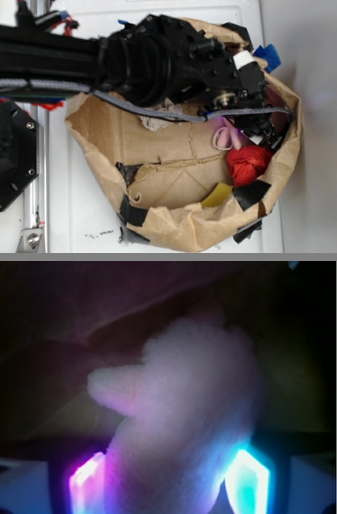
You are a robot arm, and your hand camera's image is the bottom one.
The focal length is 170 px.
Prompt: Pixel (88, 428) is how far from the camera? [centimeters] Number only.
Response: 8.3

